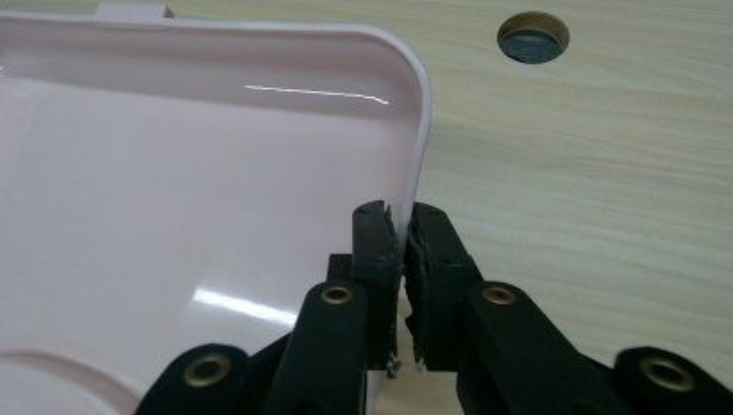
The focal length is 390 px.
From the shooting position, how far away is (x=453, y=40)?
29.6cm

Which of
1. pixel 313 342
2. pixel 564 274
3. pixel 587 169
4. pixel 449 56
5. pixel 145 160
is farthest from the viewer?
pixel 449 56

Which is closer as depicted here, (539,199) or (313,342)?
(313,342)

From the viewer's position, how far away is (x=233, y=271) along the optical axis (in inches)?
6.88

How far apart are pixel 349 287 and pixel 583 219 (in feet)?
0.676

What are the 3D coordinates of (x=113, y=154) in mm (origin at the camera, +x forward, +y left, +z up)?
(202, 133, 28)

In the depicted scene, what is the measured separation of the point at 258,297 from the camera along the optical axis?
6.64 inches

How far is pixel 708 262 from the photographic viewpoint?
0.212 metres

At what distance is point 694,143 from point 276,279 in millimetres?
259

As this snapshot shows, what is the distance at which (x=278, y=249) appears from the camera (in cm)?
17.3

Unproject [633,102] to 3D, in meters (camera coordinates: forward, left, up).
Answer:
(0.253, -0.174, 0.068)

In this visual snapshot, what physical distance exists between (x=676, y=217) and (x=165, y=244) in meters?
0.278

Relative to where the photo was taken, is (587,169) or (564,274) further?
(587,169)

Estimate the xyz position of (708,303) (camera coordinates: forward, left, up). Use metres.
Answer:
(0.205, -0.180, -0.050)

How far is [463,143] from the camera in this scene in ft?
0.860

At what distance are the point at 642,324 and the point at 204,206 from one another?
0.768 feet

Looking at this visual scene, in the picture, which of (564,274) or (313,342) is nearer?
(313,342)

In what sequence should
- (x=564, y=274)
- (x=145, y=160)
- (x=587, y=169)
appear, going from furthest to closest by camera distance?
(x=587, y=169) → (x=564, y=274) → (x=145, y=160)

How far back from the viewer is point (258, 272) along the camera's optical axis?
172 millimetres

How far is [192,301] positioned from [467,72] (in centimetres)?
23.4

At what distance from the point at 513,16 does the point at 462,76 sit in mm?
66

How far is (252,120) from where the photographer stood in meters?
0.189

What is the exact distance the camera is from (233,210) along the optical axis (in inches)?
7.16
